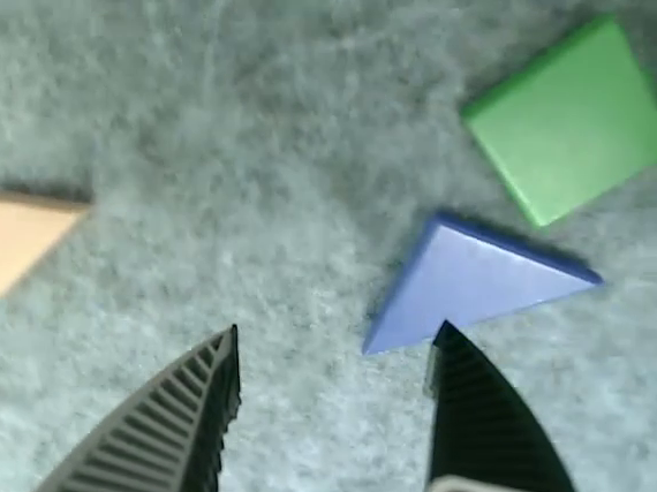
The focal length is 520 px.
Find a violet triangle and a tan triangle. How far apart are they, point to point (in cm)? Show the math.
Violet triangle: pixel (477, 282), depth: about 16.2 cm
Tan triangle: pixel (22, 231), depth: about 17.0 cm
Difference across the image: about 14.6 cm
Depth difference = 17.0 - 16.2 = 0.8 cm
Straight-line distance = sqrt(difference across the image^2 + depth difference^2) = sqrt(14.6^2 + 0.8^2) = 14.6 cm
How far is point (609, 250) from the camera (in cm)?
15.7
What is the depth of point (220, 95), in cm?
15.0
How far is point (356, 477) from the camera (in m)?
0.20
